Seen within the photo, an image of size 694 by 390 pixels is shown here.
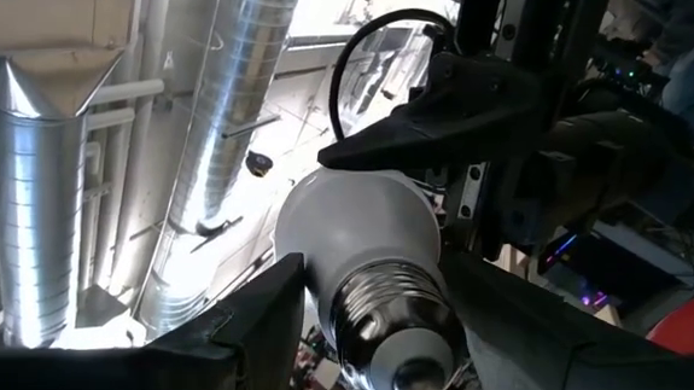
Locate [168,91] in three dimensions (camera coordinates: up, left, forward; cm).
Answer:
(66.2, 114.1, 251.1)

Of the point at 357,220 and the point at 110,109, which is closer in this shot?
the point at 357,220

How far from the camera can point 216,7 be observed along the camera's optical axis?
225.6 centimetres

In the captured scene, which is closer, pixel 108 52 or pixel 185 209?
pixel 108 52

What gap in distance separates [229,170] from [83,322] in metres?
1.385

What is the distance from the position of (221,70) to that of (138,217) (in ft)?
4.168

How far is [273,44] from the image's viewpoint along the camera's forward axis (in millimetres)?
2446

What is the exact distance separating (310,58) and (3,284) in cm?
308.6

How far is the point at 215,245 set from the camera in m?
3.602

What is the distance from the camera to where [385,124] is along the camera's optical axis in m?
0.142

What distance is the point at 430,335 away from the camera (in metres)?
0.077

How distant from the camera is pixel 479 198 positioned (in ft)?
0.589

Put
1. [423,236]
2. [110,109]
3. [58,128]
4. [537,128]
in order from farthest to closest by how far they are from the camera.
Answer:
[110,109] → [58,128] → [537,128] → [423,236]

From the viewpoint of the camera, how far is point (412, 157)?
13.1 cm

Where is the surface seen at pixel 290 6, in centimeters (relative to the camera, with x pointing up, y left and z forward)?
(112.7, 33.9, 236.3)

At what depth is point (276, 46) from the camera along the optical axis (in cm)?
249.0

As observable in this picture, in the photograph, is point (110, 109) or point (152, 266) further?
point (152, 266)

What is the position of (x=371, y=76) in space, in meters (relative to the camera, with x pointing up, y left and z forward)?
(1.511, -0.310, 5.045)

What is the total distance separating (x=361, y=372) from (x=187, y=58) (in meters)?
2.760

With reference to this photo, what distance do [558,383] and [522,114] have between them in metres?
0.092

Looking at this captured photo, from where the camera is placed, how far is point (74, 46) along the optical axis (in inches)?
59.34

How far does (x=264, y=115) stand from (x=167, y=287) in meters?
1.675

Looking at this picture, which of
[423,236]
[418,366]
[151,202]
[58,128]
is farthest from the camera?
[151,202]
